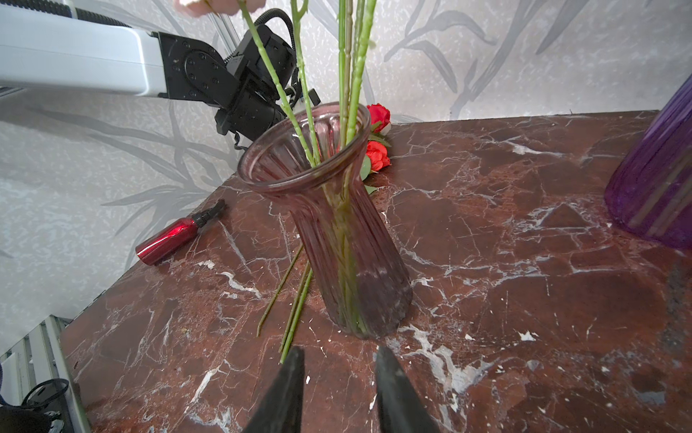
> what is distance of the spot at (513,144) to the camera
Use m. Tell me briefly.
0.413 metres, roughly.
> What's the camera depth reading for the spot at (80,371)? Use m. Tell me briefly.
Roughly 0.388 metres from the viewpoint.
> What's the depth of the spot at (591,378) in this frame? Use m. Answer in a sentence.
The spot at (591,378) sits about 0.200 metres away.
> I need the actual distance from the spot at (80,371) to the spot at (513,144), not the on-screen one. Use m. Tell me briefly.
0.790 metres or so.
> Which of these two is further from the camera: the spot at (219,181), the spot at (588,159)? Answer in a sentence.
I'd go with the spot at (219,181).
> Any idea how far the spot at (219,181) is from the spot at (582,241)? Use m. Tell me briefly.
0.831 metres
